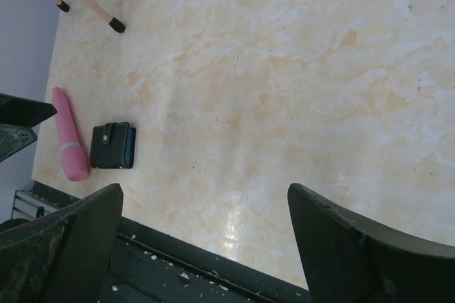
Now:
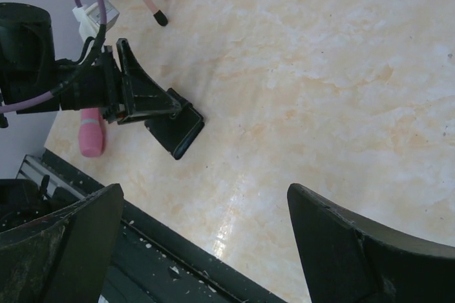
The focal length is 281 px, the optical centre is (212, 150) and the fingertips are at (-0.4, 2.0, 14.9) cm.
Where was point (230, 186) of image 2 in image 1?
[221, 183]
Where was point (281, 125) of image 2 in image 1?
[257, 111]
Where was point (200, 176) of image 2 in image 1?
[189, 178]
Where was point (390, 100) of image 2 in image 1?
[360, 64]
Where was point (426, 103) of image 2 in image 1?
[396, 60]
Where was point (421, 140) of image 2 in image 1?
[397, 99]
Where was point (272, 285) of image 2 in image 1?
[280, 272]
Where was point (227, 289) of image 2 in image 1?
[239, 284]
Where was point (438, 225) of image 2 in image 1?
[429, 181]
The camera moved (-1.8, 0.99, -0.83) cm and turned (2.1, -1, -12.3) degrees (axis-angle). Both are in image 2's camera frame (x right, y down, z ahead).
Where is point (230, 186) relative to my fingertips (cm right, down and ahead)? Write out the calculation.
In image 1: (221, 183)
Lens distortion: small, but the parallax is too slight for a reliable depth
Depth by eye ≈ 37.9 cm
Right of the camera = (x - centre x) · depth / focal length = (230 - 212) · 37.9 / 281 = 2.4 cm
Down from the camera = (y - centre y) · depth / focal length = (186 - 150) · 37.9 / 281 = 4.9 cm
From the fingertips = (right, down, depth) - fingertips = (2.4, 4.9, 37.9) - (-0.4, 2.0, 14.9) = (2.8, 2.9, 23.0) cm
Between the fingers? no
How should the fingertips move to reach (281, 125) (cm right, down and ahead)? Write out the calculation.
In image 1: (257, 111)
Lens distortion: small
Without the rotation = (257, 111) rotated by (-2.1, 1, 12.3) degrees = (268, 132)
Shift in x = 268 - 281 = -13 px
Pixels from centre = 268 - 212 = 56 px
Depth = (focal length · move right - pixels from centre · move ahead) / shift = (281 · (-1.8) - 56 · (-0.83)) / (-13) = (-505.8 - (-46.48)) / (-13) = -459.32 / (-13) = 35.3 cm
Right of the camera = (x - centre x) · depth / focal length = (281 - 212) · 35.3 / 281 = 8.7 cm
Down from the camera = (y - centre y) · depth / focal length = (125 - 150) · 35.3 / 281 = -3.1 cm
From the fingertips = (right, down, depth) - fingertips = (8.7, -3.1, 35.3) - (-0.4, 2.0, 14.9) = (9.1, -5.1, 20.4) cm
Between the fingers? no
